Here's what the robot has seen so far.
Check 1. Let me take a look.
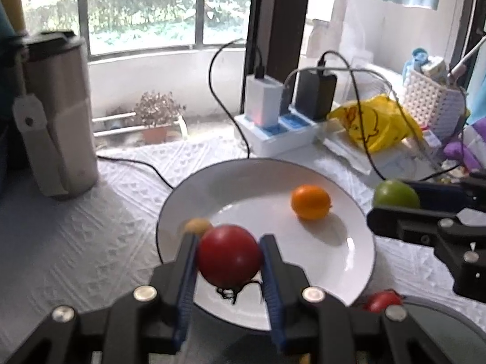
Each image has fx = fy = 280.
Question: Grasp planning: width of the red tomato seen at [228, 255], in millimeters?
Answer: 25 millimetres

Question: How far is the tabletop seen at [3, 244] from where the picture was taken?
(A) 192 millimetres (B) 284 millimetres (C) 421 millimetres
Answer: A

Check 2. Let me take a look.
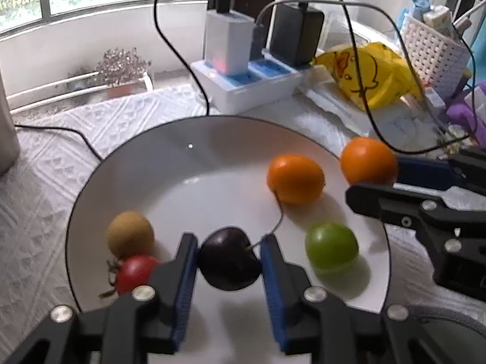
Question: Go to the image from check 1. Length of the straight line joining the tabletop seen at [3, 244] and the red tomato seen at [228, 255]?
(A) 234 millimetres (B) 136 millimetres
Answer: A

